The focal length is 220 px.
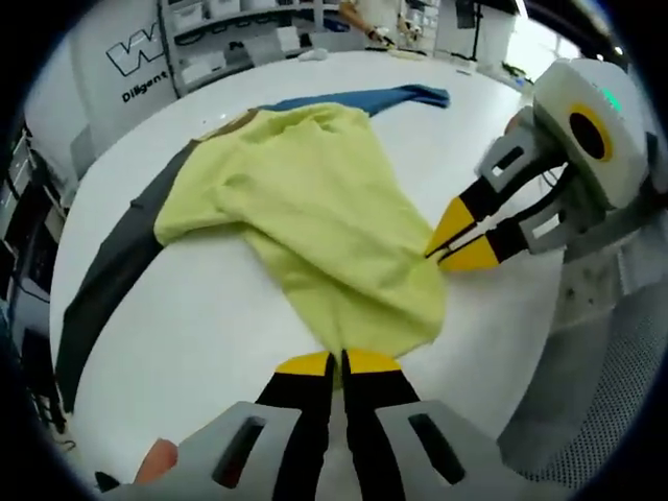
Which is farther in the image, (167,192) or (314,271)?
(167,192)

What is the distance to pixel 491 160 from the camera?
0.11 meters

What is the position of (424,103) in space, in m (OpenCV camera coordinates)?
(0.168, -0.286, 0.343)

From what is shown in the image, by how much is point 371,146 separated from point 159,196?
26.0 centimetres

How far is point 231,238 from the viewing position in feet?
0.55

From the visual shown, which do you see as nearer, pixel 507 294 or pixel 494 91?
pixel 507 294

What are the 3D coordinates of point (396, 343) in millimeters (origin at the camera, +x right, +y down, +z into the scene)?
(35, 57, 123)

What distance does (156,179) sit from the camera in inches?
8.90

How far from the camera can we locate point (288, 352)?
0.400 ft

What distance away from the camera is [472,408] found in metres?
0.10

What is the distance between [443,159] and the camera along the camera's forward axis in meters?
0.23

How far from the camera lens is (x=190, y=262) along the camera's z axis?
157 mm

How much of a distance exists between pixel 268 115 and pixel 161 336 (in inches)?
11.20

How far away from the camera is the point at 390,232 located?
0.16 metres

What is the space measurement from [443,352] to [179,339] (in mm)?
183

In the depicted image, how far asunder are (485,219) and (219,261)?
23.8 centimetres

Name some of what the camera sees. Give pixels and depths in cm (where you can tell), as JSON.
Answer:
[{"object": "round white table", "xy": [188, 334], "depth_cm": 12.4}, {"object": "blue strip", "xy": [386, 99], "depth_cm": 31.8}, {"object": "dark grey strip", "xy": [104, 282]}, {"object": "yellow-green garment", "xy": [303, 198], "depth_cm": 16.5}]
